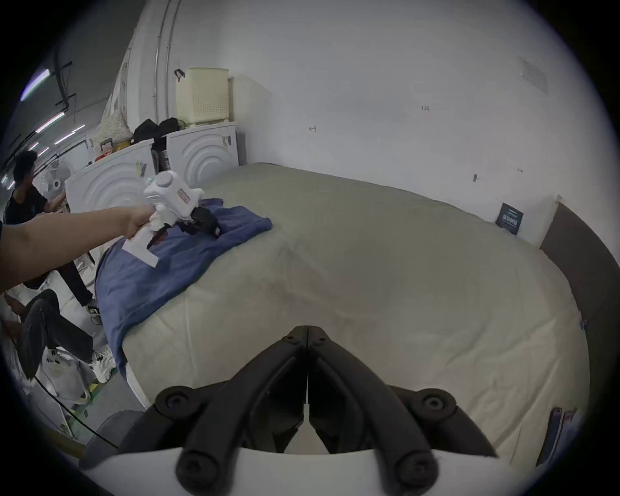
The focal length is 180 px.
**Question:** How far apart are the spot at pixel (x=262, y=370) and the spot at pixel (x=336, y=227) in real space, point to point (centimetres)? Digits only.
**Answer:** 45.3

**Question:** What is the depth value of the spot at pixel (x=251, y=298) (centimetres)? Digits only.
**Answer:** 30.0

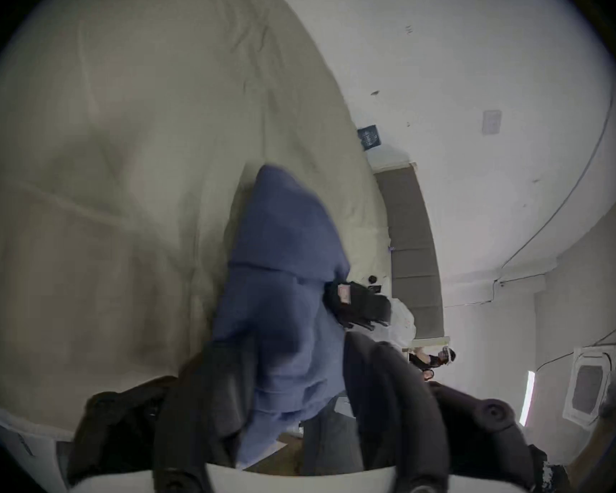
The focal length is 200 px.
**Question:** How far apart are the spot at pixel (x=467, y=296) and the spot at pixel (x=357, y=212) in real space, point to point (centimetres)? Digits only.
**Answer:** 567.5

**Question:** What is the depth value of the spot at pixel (x=403, y=262) (centimetres)? Digits only.
**Answer:** 103.5

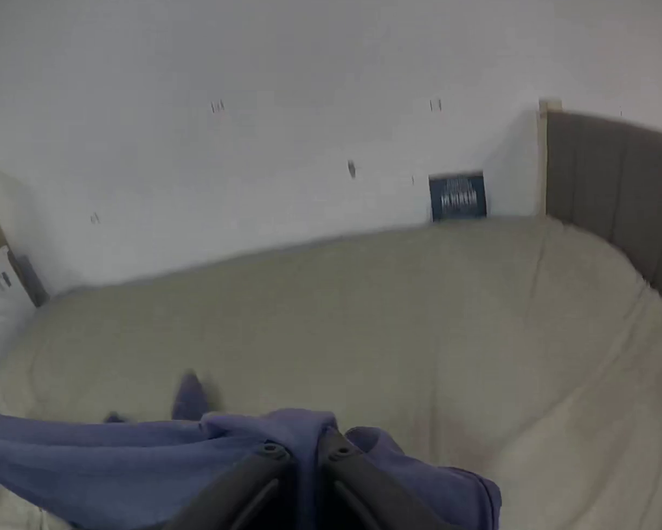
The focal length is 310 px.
**Question:** How far apart are the spot at pixel (x=91, y=165) and the spot at pixel (x=78, y=281) in real space, point to point (centimetres)? Digits only.
**Answer:** 58.2

**Question:** What is the depth value of the spot at pixel (x=402, y=329) (centimetres)? Digits only.
**Answer:** 47.8

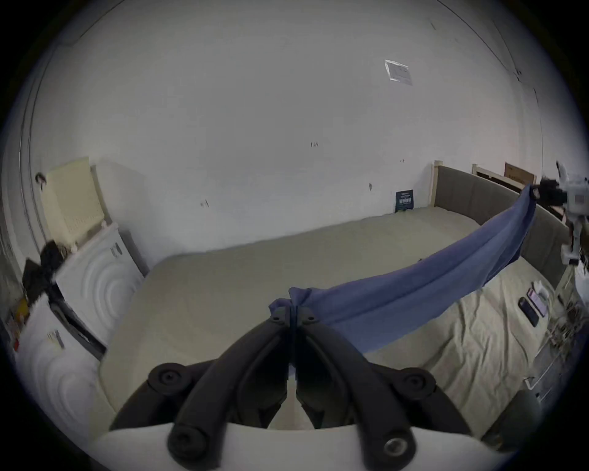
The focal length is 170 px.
**Question:** How far apart are the spot at pixel (x=311, y=197) and the spot at pixel (x=147, y=182) in real space, point to point (centimetres)? Digits only.
**Answer:** 96.7

**Question:** What is the depth value of the spot at pixel (x=257, y=114) (centimetres)? Digits only.
**Answer:** 70.7

